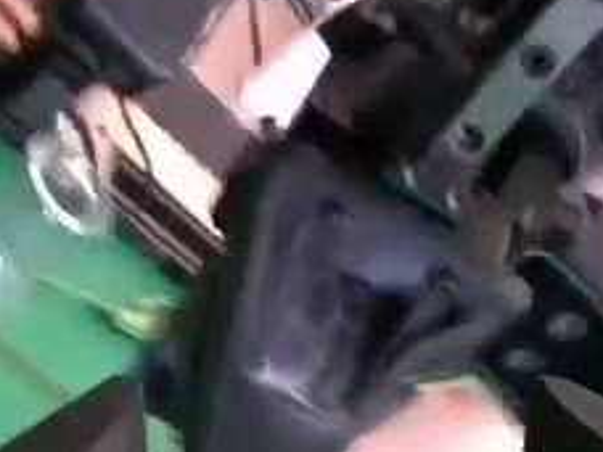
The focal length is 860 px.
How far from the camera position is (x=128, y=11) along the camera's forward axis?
533 millimetres

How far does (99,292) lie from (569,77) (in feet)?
1.569

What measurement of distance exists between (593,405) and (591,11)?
8.5cm

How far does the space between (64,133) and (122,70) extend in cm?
8.8

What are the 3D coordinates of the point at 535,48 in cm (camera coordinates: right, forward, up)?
(4.3, 16.4, 3.3)

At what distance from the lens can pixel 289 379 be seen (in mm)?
166

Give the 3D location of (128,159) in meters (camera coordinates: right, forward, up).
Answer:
(-0.142, 0.700, 0.054)

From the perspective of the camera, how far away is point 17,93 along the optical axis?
22.50 inches

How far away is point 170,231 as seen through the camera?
706 millimetres

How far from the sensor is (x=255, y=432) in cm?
16.0

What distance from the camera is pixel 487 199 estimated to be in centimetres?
18.5

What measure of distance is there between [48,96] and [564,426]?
533mm

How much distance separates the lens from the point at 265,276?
0.560 feet

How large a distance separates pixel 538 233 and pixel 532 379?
0.052m

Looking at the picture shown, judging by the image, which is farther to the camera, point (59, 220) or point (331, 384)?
point (59, 220)

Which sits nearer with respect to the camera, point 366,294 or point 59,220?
point 366,294

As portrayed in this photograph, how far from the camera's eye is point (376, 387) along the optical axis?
17.3 centimetres

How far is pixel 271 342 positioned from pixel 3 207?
252 millimetres

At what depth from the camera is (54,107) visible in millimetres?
582

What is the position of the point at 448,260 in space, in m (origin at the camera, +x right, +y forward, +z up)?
(0.030, 0.178, -0.007)
